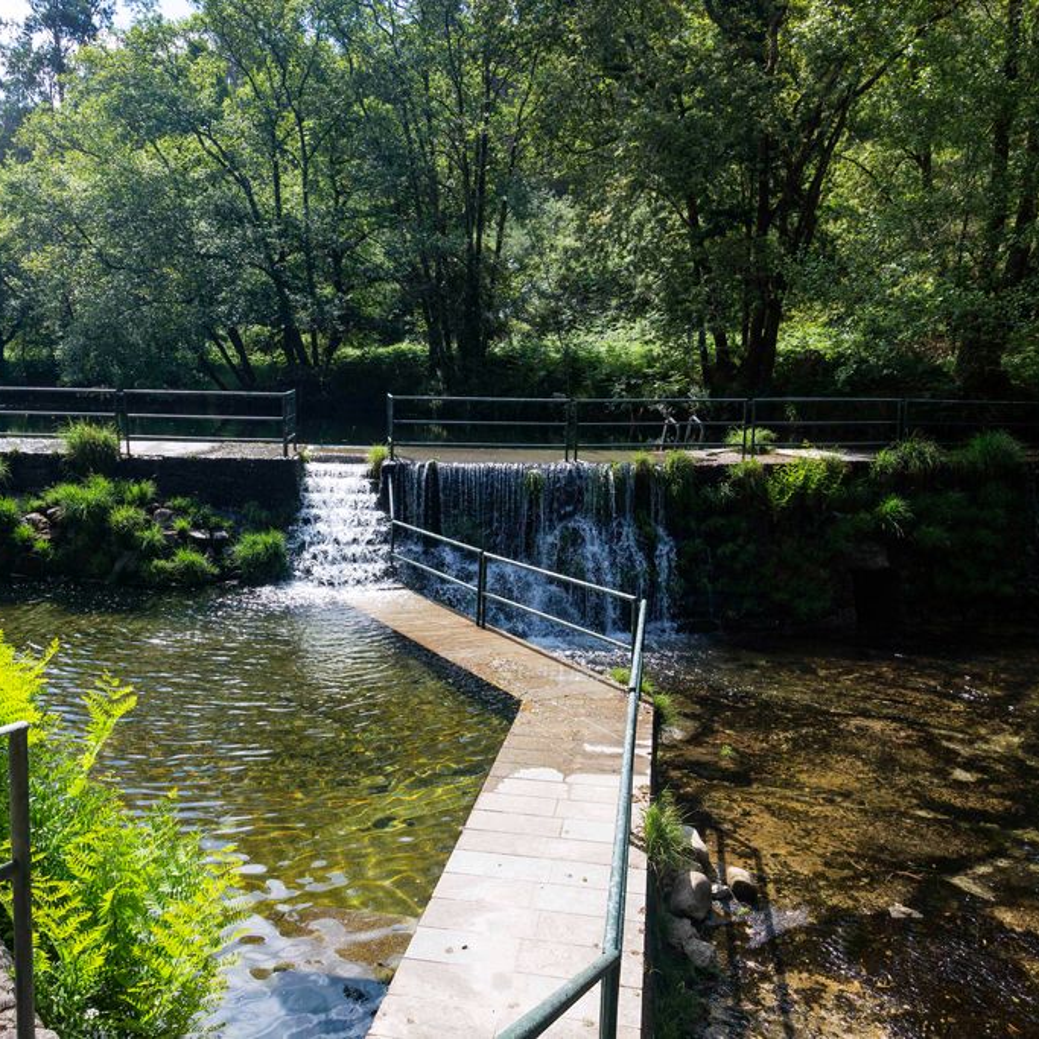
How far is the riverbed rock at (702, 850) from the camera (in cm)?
687.1
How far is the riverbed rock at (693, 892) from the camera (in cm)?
634.0
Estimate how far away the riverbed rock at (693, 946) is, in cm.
603.1
